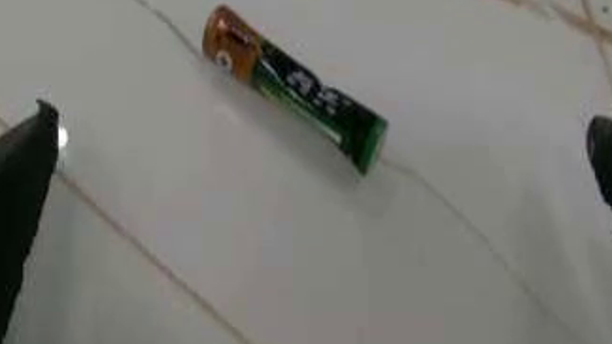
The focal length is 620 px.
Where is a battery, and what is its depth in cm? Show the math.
Position in the image: (295, 89)
Edges: (206, 22), (379, 151)
Size in the image = √((379 − 206)² + (151 − 22)²) = 216 px
Real size ≈ 4.4 cm
Distance = focal length × real size / size in the image = 620 × 4.4 / 216 = 12.6 cm
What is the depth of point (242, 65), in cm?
13.5
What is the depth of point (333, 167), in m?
0.130
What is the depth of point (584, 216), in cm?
12.7
